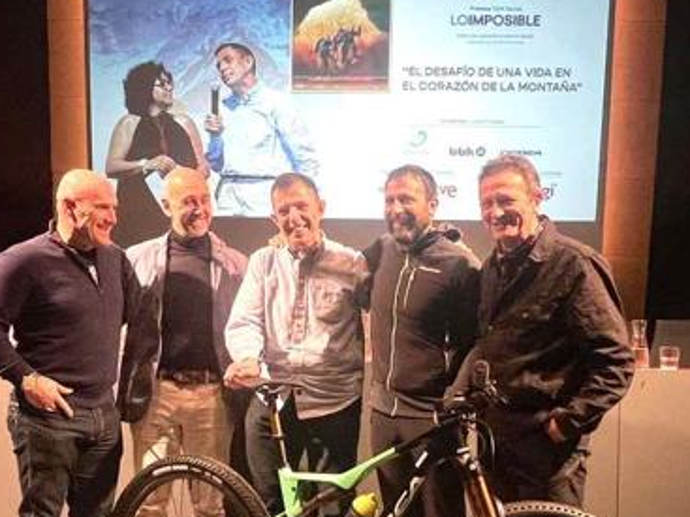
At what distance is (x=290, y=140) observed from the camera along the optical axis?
5190 mm

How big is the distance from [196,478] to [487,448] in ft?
3.58

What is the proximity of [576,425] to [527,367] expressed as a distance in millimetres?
253

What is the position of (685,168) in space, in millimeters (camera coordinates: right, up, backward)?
(2434, 639, -5510)

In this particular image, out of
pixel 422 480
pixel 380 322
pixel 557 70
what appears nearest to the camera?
pixel 422 480

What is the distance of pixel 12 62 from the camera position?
5704 millimetres

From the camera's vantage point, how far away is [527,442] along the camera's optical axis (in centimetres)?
255

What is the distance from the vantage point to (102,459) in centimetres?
291

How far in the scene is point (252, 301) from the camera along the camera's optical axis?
3162mm

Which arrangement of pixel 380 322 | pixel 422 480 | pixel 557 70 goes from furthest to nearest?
1. pixel 557 70
2. pixel 380 322
3. pixel 422 480

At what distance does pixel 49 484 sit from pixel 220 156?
288cm

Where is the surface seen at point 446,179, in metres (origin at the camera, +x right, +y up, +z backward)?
(0.68, 0.52, -5.12)

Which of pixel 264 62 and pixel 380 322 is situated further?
pixel 264 62

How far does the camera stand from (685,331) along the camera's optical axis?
4815mm

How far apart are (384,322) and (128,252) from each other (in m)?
1.17

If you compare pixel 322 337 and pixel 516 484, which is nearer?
pixel 516 484

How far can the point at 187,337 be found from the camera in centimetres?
321

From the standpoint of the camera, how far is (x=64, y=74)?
5.43 metres

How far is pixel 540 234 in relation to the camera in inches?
102

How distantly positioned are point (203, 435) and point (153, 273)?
0.72 meters

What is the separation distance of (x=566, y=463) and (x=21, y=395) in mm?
1969

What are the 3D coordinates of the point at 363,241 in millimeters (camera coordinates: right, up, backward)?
(129, 110, -5251)
